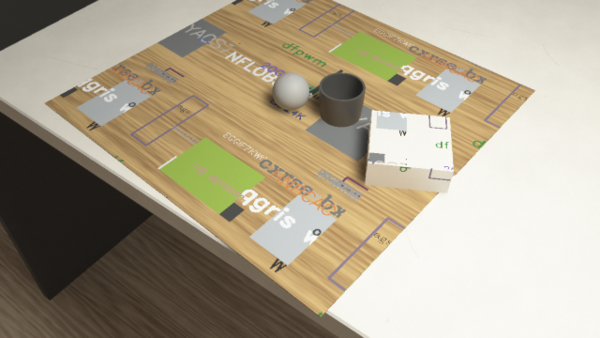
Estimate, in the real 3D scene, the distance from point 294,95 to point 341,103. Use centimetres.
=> 5.1 centimeters
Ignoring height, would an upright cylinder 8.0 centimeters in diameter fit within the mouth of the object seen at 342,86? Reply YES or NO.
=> NO
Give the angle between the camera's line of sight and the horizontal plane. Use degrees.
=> 46°
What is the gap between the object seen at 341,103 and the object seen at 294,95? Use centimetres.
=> 1.1 centimeters
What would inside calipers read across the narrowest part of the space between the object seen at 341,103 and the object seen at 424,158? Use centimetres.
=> 1.8 centimeters
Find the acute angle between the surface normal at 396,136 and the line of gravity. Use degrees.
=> 0°
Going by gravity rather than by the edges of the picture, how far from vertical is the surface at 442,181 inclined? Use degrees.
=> 0°
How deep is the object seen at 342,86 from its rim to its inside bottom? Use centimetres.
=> 3.4 centimeters
